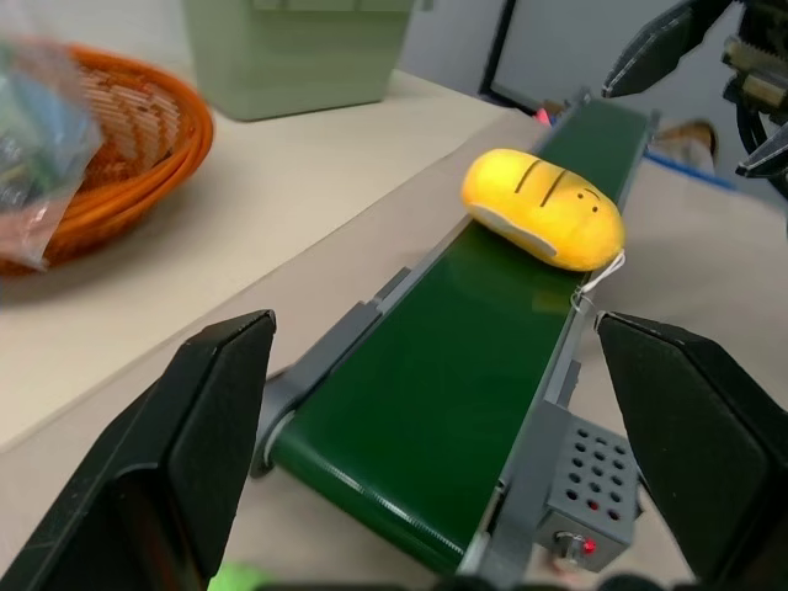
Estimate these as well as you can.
Input: distance camera the yellow toy
I need it in inches.
Output: 10.4 inches from the camera.
Input: Before I go further, how long is the yellow toy in inches?
Output: Estimated 3.7 inches.
Input: What's the minimum gripper opening that fits around the yellow toy in inches?
Output: 2.0 inches, roughly.
